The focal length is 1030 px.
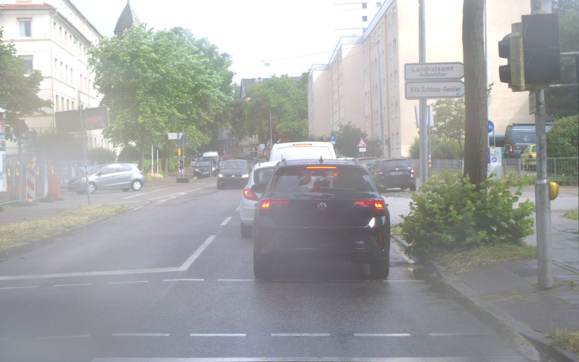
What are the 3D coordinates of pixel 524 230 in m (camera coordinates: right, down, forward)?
(3.45, 0.77, 15.04)

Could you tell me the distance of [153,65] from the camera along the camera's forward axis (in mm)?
69416

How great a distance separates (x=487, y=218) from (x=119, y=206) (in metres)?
19.0

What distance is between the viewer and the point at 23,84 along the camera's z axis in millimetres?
54964

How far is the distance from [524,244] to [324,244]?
3736 millimetres

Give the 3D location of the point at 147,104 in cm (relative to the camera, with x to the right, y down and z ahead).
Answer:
(-963, -496, 7079)

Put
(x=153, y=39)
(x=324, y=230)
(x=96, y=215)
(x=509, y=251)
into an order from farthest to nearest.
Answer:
(x=153, y=39) → (x=96, y=215) → (x=509, y=251) → (x=324, y=230)

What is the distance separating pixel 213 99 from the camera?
71938 mm

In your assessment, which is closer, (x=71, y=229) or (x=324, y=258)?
(x=324, y=258)

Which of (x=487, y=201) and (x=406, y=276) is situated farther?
(x=487, y=201)

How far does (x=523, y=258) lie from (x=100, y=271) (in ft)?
19.6

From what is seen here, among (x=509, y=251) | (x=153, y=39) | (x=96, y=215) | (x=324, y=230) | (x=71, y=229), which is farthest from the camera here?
(x=153, y=39)

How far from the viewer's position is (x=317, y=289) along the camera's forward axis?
1269 centimetres

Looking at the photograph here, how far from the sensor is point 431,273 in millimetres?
15147

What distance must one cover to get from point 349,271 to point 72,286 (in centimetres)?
356

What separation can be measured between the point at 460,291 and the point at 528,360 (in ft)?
22.6

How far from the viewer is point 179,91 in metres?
70.0

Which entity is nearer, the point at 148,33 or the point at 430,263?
the point at 430,263

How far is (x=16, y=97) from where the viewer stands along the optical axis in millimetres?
46772

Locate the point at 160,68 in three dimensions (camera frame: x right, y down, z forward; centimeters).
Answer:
(-865, -734, 7042)

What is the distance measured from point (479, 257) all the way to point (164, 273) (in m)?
4.37

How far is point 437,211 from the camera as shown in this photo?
15307 mm

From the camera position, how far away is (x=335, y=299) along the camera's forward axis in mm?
12504
